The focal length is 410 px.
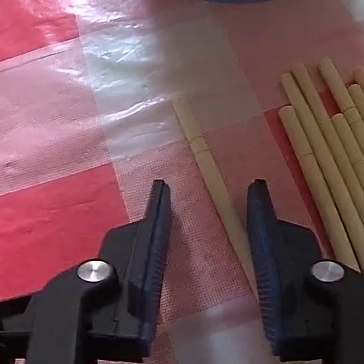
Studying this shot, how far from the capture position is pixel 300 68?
0.146m

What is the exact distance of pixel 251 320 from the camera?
0.123 m

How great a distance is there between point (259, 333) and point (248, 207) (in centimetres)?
4.1

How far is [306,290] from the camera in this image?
0.083m

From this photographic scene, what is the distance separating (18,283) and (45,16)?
11.0 cm

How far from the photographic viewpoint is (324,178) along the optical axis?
133 millimetres

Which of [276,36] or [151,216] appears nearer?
[151,216]

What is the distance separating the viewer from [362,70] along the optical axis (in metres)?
0.143

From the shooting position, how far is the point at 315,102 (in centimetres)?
14.0

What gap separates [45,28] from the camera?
15.9 centimetres

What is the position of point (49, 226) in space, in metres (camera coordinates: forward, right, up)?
(0.135, -0.045, -0.017)

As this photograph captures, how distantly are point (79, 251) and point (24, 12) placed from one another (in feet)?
0.355

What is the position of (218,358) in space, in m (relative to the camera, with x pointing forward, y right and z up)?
(0.120, 0.010, -0.056)

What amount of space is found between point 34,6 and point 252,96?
105 mm

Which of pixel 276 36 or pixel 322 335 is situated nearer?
pixel 322 335

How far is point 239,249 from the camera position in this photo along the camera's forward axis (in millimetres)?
130

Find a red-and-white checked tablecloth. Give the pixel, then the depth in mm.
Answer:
(20, 3), 164 mm

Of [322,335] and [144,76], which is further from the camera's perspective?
[144,76]
